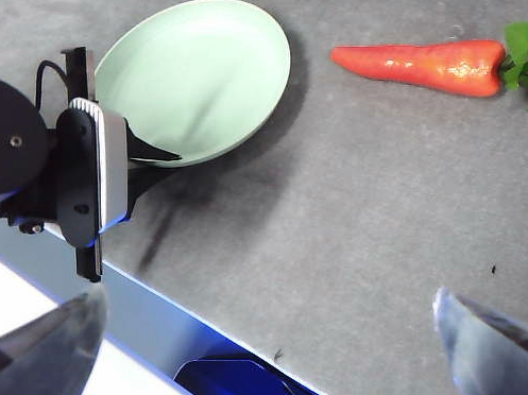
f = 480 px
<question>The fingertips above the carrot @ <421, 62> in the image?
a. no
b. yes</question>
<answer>a. no</answer>
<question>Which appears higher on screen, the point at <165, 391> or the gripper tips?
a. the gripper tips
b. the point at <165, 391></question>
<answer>a. the gripper tips</answer>
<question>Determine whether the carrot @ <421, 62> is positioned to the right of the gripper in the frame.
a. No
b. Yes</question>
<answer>b. Yes</answer>
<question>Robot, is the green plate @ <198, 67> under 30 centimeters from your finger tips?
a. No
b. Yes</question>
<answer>a. No</answer>
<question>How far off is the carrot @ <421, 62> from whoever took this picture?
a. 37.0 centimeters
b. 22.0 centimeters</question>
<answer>a. 37.0 centimeters</answer>
